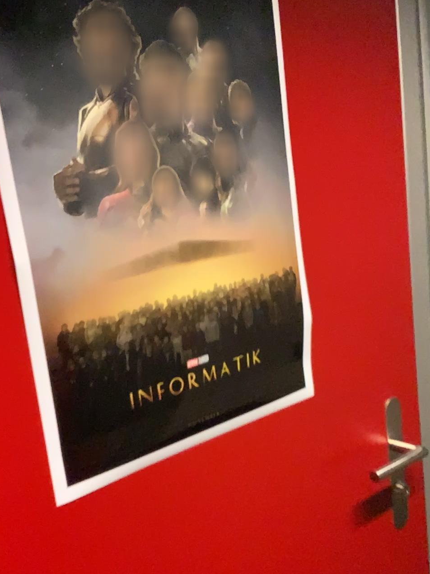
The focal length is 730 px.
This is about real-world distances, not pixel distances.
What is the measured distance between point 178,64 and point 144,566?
606 millimetres

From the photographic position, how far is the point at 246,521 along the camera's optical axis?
39.2 inches

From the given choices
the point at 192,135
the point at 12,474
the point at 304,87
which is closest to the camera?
the point at 12,474

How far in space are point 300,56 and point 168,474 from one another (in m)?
0.59

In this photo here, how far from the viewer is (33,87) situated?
2.45 feet

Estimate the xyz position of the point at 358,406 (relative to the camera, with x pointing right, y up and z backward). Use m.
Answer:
(0.22, -0.19, -1.13)

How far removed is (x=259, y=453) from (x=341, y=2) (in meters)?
0.65

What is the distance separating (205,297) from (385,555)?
2.07 feet

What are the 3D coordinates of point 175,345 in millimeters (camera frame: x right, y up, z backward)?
(-49, -72, -889)

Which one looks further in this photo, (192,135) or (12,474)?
(192,135)

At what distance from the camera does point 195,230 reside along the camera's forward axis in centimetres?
90

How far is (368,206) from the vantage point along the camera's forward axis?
114cm

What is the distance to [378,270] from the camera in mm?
1162

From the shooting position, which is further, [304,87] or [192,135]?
[304,87]

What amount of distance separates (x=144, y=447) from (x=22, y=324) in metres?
0.21

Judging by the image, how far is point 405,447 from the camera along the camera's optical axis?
46.3 inches

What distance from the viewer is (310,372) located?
1058 millimetres

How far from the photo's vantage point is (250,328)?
3.16ft

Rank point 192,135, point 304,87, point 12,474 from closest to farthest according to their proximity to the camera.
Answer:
point 12,474
point 192,135
point 304,87

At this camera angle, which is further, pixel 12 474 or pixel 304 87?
pixel 304 87

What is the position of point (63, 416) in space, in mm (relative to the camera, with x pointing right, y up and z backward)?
(-165, -141, -783)

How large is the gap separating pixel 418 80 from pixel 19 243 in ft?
2.51

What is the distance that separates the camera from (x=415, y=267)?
1.20 metres
